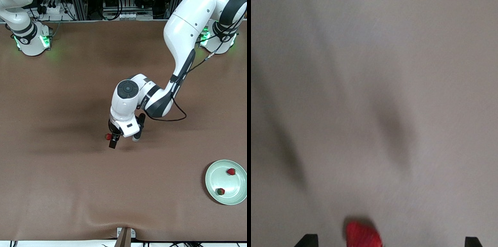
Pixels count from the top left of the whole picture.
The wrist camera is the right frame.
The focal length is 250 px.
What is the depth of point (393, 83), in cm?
19.6
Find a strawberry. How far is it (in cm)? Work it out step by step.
Pixel: (362, 242)
Endpoints: (346, 242), (382, 242)
Size in pixels = 382 − 346 = 36 px
Actual size ≈ 3.0 cm
Distance = focal length × actual size / size in pixels = 250 × 3.0 / 36 = 20.8 cm
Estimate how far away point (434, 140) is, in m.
0.217
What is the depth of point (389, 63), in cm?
19.1
